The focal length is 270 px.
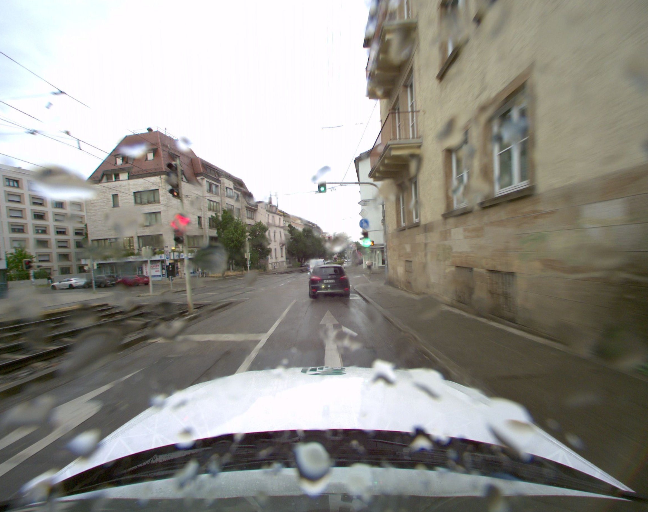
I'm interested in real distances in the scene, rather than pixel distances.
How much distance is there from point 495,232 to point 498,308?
1.56 m

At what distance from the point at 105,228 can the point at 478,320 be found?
4961 cm

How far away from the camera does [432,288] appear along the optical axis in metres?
8.87

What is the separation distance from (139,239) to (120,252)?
3.58 metres

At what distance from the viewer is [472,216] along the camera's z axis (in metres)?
6.38

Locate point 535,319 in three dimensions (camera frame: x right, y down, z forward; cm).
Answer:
(354, 104, 454)

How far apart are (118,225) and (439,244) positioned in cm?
4729

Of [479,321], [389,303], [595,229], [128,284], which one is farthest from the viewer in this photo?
[128,284]

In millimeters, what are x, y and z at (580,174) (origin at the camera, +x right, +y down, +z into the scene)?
(3421, -1071, 3698)

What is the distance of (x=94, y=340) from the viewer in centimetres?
644

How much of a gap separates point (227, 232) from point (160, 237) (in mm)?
9288

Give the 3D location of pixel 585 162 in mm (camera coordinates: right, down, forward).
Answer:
(3414, -1201, 3632)

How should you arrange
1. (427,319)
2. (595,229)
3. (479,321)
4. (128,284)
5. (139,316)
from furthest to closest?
(128,284), (139,316), (427,319), (479,321), (595,229)

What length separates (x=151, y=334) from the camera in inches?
239

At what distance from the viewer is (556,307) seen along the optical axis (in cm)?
414

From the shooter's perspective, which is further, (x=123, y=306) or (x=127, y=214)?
(x=127, y=214)

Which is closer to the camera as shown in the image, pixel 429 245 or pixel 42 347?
pixel 42 347

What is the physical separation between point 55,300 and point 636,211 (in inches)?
1098

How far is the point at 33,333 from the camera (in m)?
7.87

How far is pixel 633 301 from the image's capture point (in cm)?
309

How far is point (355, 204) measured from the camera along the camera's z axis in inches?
609

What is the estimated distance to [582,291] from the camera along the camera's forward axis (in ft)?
12.2

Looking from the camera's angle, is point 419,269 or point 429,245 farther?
point 419,269
